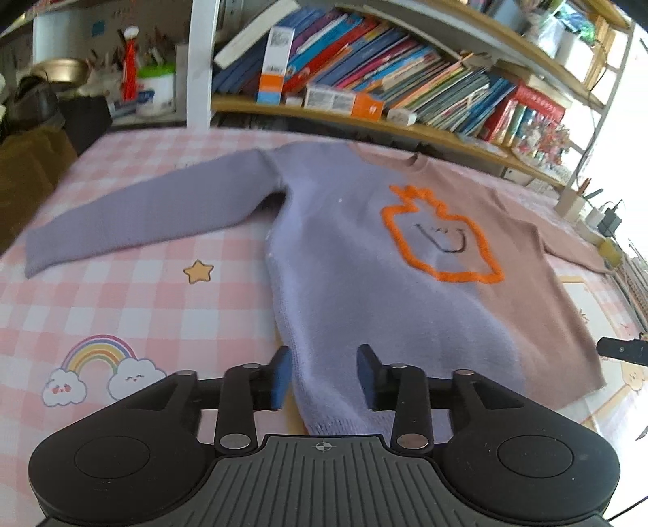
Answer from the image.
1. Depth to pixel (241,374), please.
approximately 3.6 inches
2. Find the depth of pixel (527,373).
approximately 8.4 inches
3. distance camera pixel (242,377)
approximately 3.5 inches
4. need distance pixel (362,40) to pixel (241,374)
approximately 23.2 inches
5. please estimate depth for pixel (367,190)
approximately 14.3 inches
